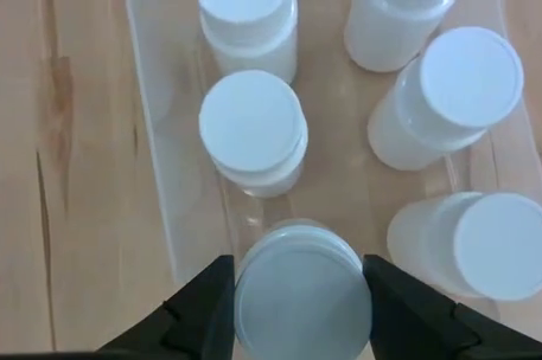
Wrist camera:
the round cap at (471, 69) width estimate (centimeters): 3.5
